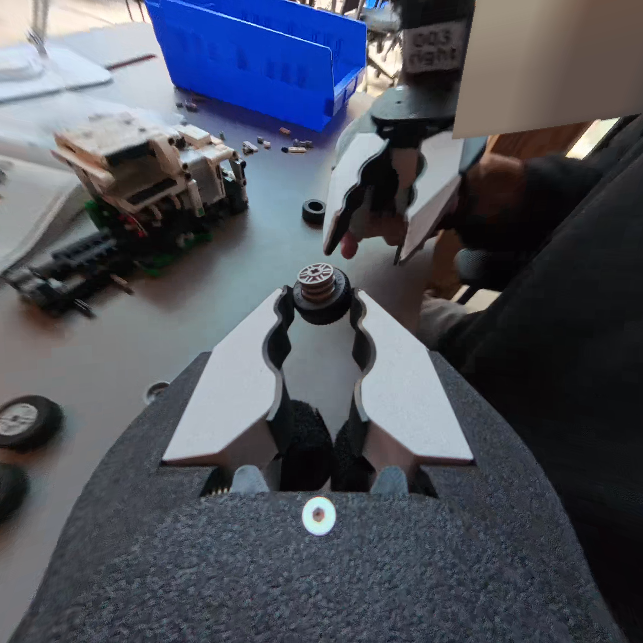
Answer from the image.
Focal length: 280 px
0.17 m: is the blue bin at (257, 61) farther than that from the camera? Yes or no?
Yes.

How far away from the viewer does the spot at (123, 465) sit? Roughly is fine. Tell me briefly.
Somewhere near 0.06 m.

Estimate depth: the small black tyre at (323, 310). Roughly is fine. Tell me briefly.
Maybe 0.13 m.

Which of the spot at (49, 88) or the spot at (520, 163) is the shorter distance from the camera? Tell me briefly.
It's the spot at (520, 163).

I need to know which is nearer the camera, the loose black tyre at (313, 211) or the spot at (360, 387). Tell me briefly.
Going with the spot at (360, 387).

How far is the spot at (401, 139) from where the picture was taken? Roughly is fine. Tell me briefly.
0.20 m, roughly.

